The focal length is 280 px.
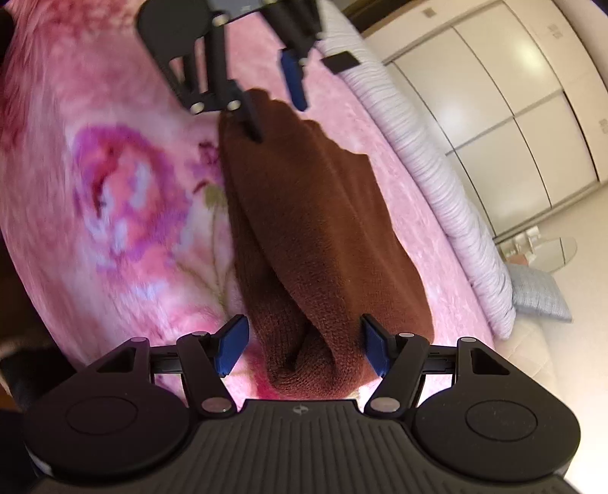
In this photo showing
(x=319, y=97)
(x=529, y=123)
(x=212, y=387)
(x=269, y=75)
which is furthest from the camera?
(x=529, y=123)

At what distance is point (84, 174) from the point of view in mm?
114

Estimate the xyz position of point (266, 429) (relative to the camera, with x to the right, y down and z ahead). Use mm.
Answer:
(-8, 36, 51)

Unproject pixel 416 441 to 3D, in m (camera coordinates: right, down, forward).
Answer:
(0.024, 0.039, 0.047)

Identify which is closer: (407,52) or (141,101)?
(141,101)

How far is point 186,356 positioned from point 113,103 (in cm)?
16.3

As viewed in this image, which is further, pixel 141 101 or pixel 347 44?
pixel 347 44

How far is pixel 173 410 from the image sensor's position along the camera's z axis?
53 millimetres

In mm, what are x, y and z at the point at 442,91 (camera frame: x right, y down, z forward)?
(1052, -1287, 1694)

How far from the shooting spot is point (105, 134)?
0.397ft

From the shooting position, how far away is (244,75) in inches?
11.21

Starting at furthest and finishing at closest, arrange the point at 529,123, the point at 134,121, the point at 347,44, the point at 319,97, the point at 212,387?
1. the point at 529,123
2. the point at 347,44
3. the point at 319,97
4. the point at 134,121
5. the point at 212,387

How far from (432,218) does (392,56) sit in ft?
5.538

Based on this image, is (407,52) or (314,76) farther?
(407,52)

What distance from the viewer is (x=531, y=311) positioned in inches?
39.06

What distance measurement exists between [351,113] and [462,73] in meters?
1.777

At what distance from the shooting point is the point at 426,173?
0.855 m

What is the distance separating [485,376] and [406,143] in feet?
3.013

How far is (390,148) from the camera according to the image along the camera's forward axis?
0.776 meters

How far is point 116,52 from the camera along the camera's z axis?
0.444 feet

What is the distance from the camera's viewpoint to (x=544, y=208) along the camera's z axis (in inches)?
67.09

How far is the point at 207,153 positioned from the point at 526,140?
2425mm

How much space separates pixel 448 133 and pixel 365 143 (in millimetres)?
1754
